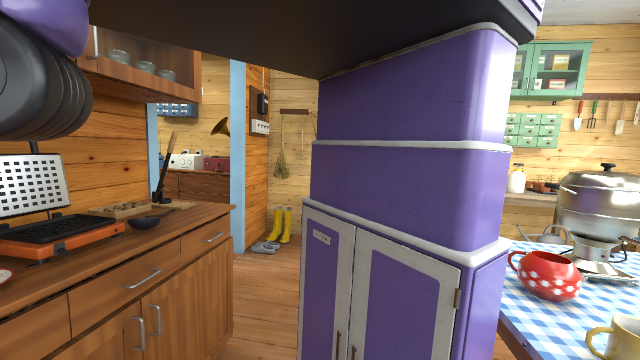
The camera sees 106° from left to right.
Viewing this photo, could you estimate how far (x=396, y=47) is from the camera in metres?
0.473

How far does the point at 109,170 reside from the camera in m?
1.129

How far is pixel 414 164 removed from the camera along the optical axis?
449mm

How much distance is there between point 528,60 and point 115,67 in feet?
10.117

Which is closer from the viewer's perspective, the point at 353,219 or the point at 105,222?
the point at 353,219

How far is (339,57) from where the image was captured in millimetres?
539

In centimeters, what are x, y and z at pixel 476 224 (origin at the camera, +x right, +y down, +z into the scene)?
(25.1, 7.1, 39.1)

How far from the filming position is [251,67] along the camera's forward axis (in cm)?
244.6

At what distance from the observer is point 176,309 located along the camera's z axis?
910mm

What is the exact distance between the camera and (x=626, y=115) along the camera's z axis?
2.391 metres

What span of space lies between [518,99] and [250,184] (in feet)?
9.519

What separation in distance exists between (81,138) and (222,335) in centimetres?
111.4

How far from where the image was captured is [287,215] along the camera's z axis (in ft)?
9.487

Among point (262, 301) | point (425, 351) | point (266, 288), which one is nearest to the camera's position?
point (425, 351)

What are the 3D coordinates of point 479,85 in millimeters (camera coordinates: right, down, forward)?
(244, -144, 372)

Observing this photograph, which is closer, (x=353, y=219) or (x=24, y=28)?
(x=24, y=28)

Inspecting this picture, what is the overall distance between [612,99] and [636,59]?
401 mm

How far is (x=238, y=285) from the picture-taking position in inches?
76.22

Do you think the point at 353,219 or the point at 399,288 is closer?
the point at 399,288

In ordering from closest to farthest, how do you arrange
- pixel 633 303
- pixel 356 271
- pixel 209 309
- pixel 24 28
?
pixel 24 28, pixel 356 271, pixel 633 303, pixel 209 309

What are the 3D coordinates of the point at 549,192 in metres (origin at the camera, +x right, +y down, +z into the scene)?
(2.040, 0.111, 2.166)

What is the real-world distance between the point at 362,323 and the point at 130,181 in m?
1.297

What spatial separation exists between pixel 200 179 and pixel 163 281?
78.33 inches
